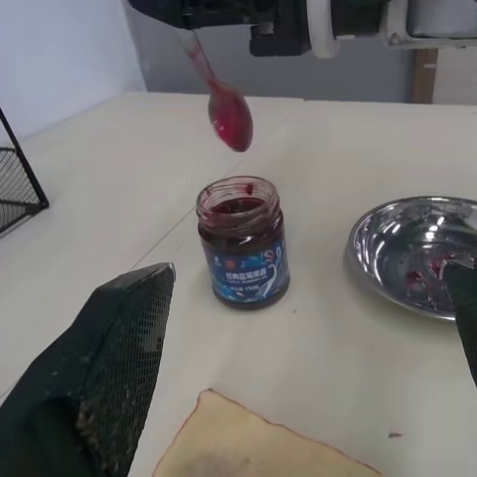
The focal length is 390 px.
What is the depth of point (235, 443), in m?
0.19
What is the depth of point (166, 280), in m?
0.10
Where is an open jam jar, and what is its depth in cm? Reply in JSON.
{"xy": [242, 241], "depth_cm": 23.2}
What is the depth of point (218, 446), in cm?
18.8
